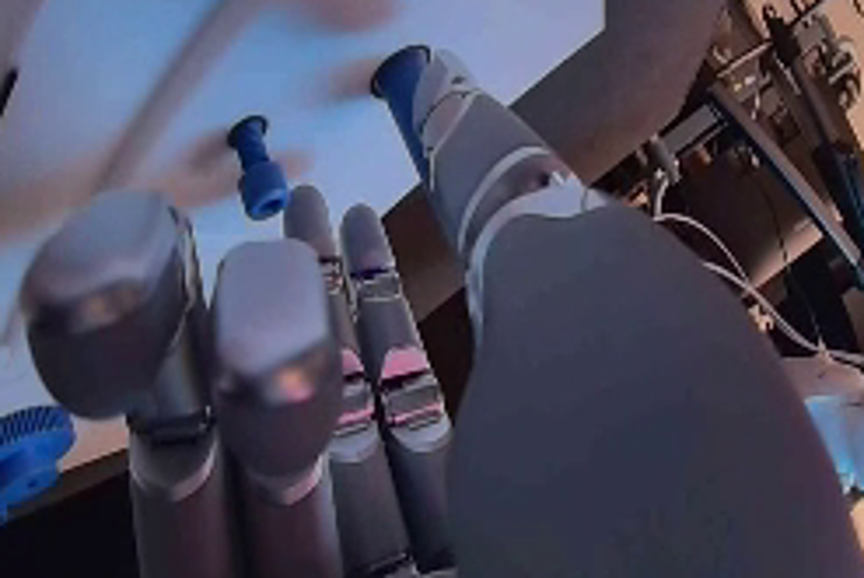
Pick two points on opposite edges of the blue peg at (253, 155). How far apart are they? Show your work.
Real size ≈ 2.3 cm
Edges: (242, 122), (273, 215)
Size in the image = √((273 − 242)² + (215 − 122)²) = 98 px
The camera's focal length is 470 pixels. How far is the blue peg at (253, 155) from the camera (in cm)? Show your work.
Distance from the camera = focal length × real size ÷ size in the image = 470 × 2.3 ÷ 98 = 11.0 cm
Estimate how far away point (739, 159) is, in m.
1.340
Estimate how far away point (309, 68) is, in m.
0.120
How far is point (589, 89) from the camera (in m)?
0.309
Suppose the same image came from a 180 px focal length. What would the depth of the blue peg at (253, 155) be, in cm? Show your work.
Distance from the camera = focal length × real size ÷ size in the image = 180 × 2.3 ÷ 98 = 4.2 cm
